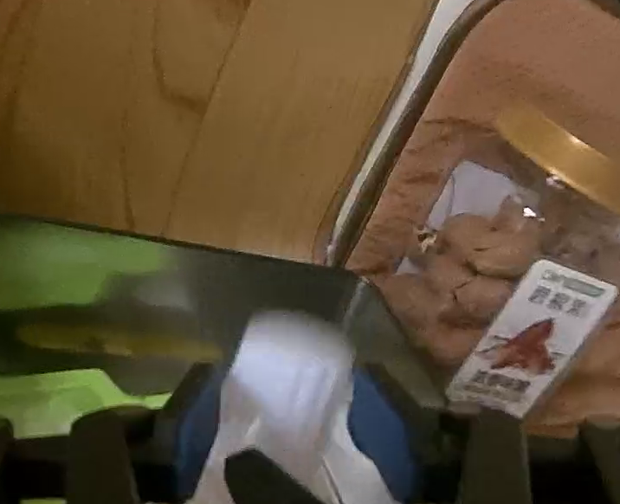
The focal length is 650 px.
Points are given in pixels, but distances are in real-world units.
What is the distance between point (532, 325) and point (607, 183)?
74 mm

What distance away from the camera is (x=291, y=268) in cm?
26.0

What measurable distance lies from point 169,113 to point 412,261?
15.3 centimetres

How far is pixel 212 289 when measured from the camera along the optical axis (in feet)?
0.797

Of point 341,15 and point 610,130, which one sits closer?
point 341,15

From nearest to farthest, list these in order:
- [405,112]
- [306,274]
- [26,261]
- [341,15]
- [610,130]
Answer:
[26,261]
[306,274]
[341,15]
[405,112]
[610,130]

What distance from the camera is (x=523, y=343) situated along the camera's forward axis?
29.2cm

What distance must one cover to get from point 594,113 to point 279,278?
22.8 centimetres

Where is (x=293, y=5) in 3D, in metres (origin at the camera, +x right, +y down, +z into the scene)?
(-0.007, -0.110, 0.275)

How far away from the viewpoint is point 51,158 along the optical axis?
11.07 inches

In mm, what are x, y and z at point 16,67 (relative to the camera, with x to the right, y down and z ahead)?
(-125, -78, 248)

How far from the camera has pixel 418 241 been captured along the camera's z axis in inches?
13.86

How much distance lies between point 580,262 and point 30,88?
25.6 centimetres

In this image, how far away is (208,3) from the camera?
26.1 centimetres

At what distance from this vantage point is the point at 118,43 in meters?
0.258

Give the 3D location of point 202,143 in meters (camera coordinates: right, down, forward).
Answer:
(-0.052, -0.052, 0.307)

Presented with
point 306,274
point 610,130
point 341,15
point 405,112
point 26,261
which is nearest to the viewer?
point 26,261

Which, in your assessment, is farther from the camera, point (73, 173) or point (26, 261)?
point (73, 173)

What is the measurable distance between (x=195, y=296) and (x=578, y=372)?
1.015 feet

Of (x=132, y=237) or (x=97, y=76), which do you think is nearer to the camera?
(x=132, y=237)

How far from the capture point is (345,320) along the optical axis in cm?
26.1

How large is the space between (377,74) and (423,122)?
36 millimetres

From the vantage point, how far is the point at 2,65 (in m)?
0.244
